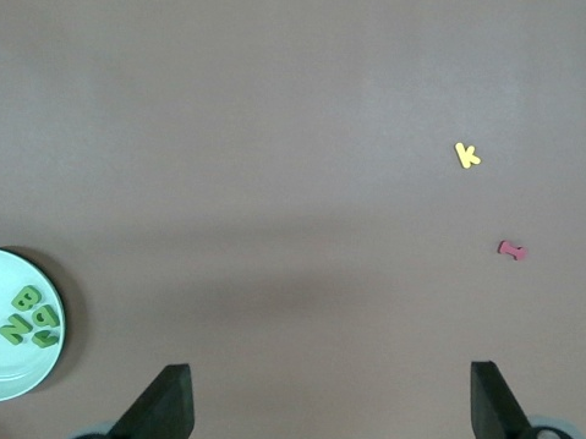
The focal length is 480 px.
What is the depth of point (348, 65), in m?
0.595
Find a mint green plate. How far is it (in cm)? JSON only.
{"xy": [6, 369], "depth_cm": 61.3}
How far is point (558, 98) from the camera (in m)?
0.598
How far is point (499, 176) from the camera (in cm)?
60.6
